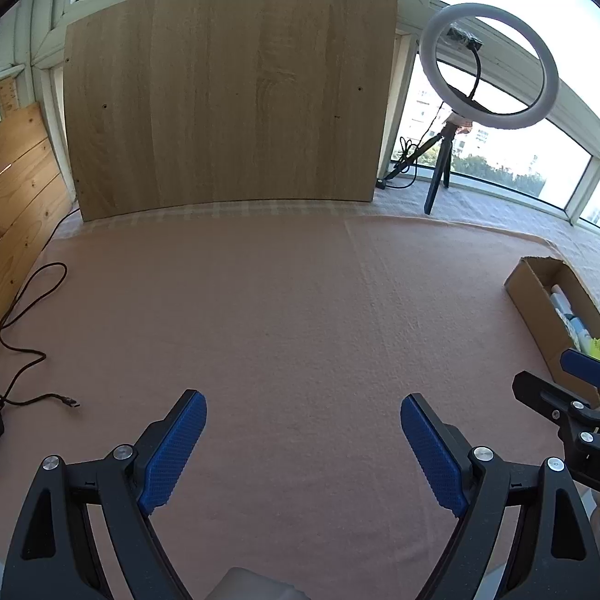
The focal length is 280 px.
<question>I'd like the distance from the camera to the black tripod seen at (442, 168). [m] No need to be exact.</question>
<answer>0.45</answer>
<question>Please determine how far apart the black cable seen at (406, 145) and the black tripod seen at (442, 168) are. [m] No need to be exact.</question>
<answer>0.09</answer>
